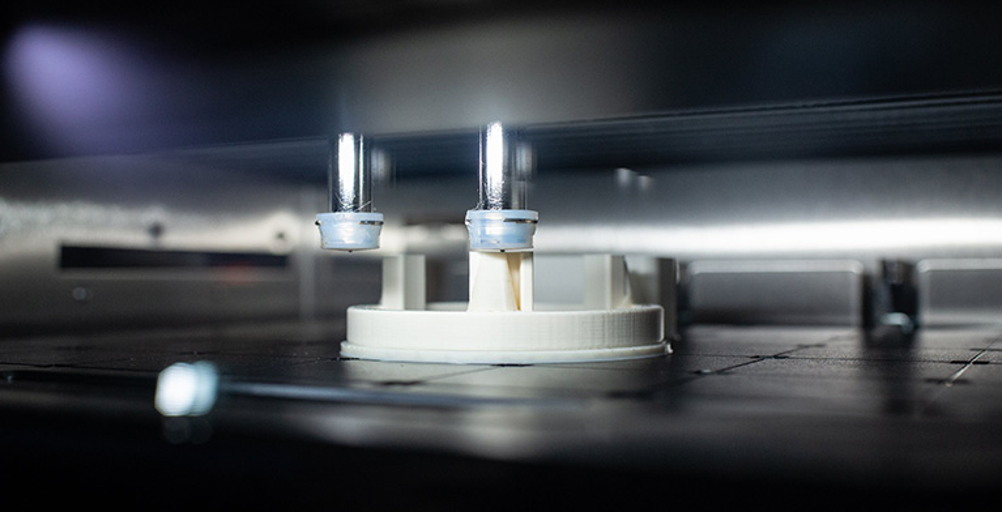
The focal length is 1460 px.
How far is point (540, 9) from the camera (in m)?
0.190
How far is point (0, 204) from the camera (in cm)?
31.3
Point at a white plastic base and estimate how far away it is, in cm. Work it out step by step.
Position in the image: (503, 318)
Edge pixels: (349, 318), (662, 318)
Span in pixels = 662 - 349 = 313 px
Actual span ≈ 5.5 cm
Depth = focal length × actual span / span in pixels = 1460 × 5.5 / 313 = 25.7 cm
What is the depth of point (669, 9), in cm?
18.8
